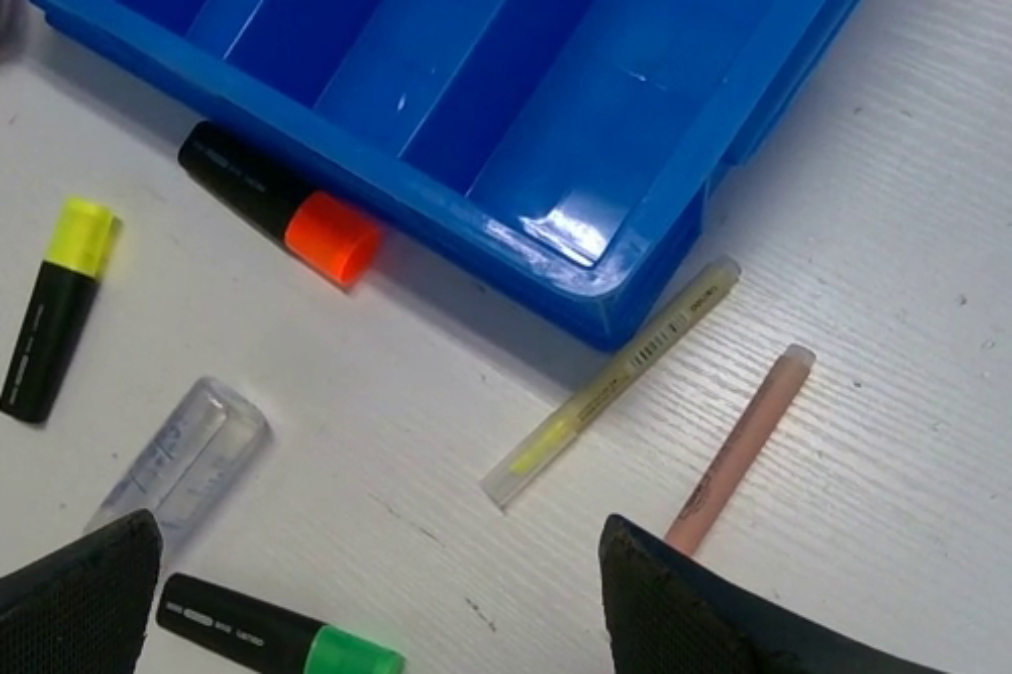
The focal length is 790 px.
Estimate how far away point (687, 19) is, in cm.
29.1
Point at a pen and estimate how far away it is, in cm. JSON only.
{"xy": [695, 301], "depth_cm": 27.5}
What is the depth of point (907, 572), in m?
0.252
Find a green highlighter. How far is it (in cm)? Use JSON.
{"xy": [310, 654], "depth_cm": 29.6}
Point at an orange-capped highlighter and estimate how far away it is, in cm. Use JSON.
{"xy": [326, 231], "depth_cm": 31.6}
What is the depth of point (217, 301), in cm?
34.5
